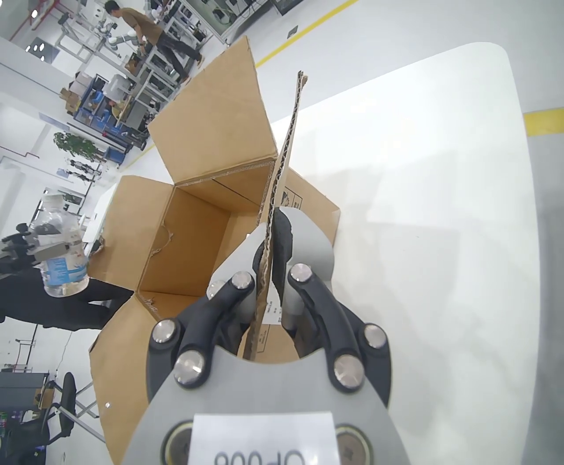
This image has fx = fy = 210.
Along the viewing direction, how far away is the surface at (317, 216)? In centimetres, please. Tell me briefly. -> The depth of the surface at (317, 216) is 26.6 cm.
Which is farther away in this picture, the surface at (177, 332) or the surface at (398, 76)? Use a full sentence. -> Of the surface at (177, 332) and the surface at (398, 76), the camera is farther from the surface at (398, 76).
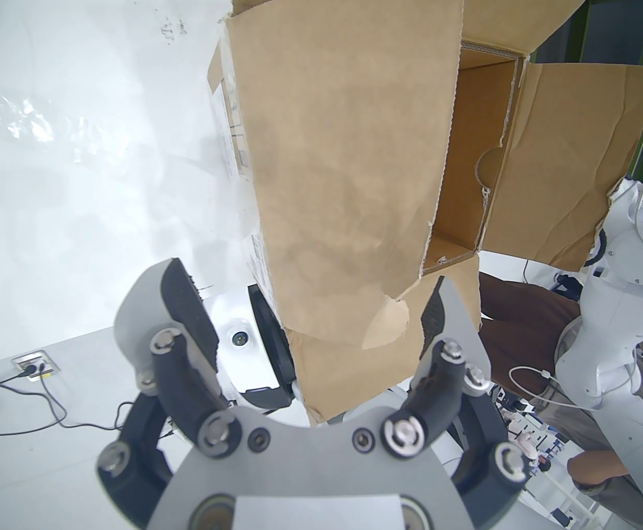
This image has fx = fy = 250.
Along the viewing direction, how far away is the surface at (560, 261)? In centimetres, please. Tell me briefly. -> The depth of the surface at (560, 261) is 27.8 cm.
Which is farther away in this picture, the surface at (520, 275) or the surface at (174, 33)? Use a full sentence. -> Of the surface at (520, 275) and the surface at (174, 33), the camera is farther from the surface at (520, 275).
